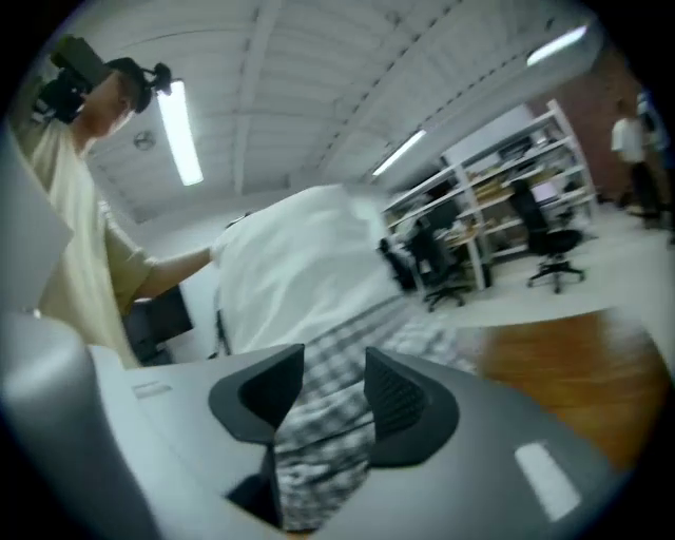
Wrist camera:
how far past the surface at (288, 399) is the surface at (427, 261), depth-wise
Answer in feet. Round it. Leave out the unit.
Answer:
5
What depth would a depth sensor at the camera report for the surface at (426, 263), in feet? Round it. Leave out the unit.
Answer:
5
distance the surface at (288, 399) and the surface at (427, 261)
Answer in feet. Round it. Leave out the unit.
Answer:
6
